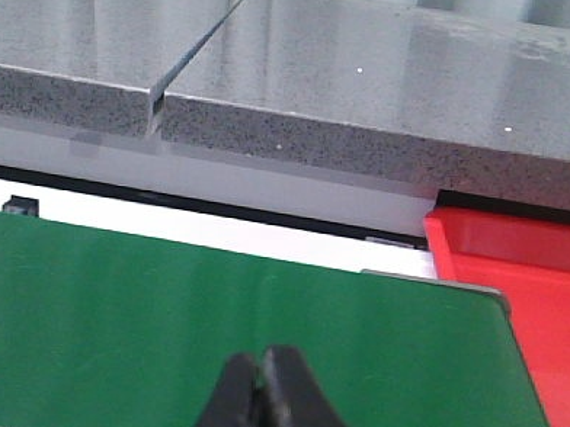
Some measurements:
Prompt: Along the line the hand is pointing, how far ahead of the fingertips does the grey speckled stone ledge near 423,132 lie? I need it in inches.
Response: 15.6 in

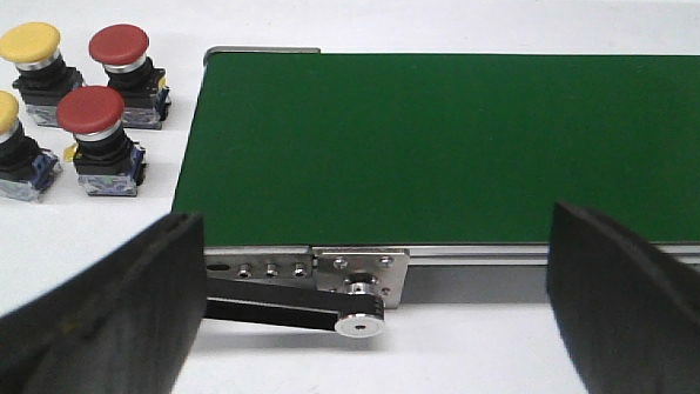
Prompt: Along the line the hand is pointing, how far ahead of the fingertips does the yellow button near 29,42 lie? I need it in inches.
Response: 11.3 in

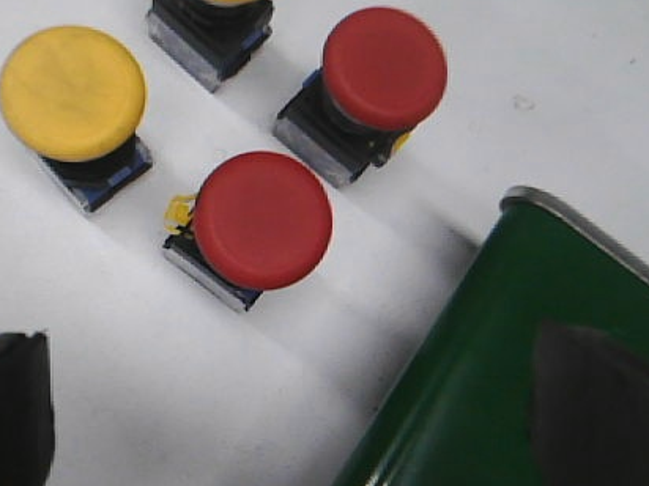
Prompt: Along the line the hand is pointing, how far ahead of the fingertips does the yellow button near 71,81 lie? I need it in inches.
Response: 4.3 in

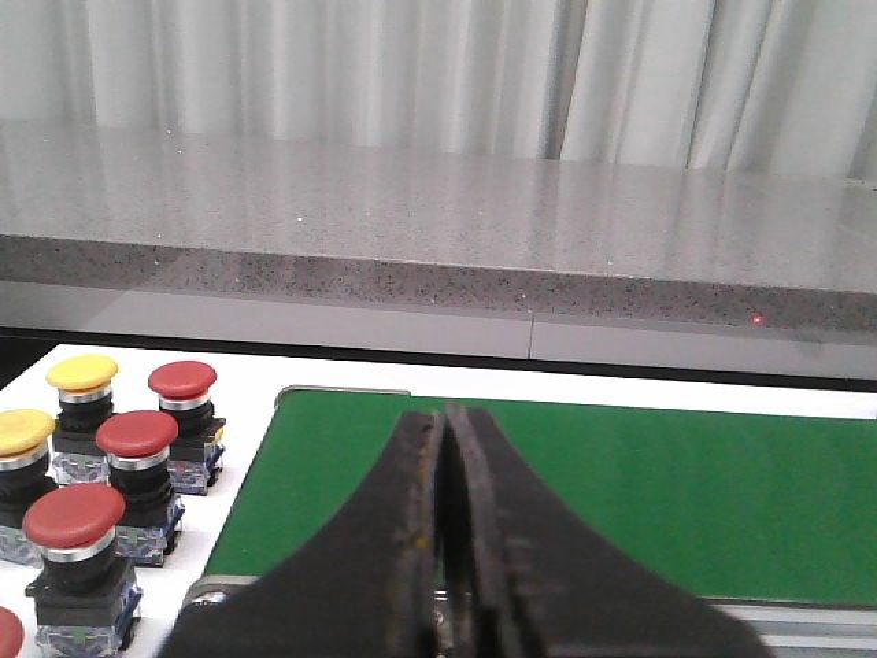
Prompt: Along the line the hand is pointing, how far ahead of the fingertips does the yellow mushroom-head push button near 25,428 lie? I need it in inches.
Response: 8.0 in

